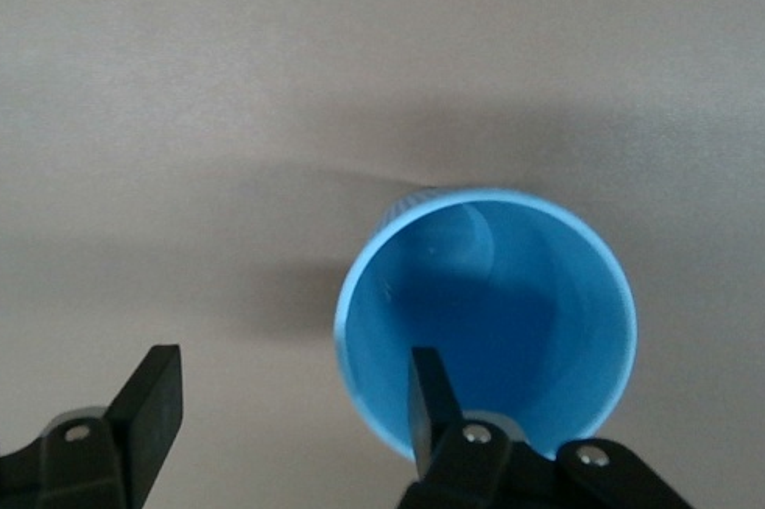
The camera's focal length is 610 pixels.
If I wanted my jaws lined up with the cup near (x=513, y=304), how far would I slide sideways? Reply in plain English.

From here, 0.083 m right.

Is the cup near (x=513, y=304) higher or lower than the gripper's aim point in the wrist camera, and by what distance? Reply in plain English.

You need 0.002 m up.

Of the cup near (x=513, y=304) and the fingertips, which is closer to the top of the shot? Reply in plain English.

The cup near (x=513, y=304) is nearer the top of the shot than the fingertips.

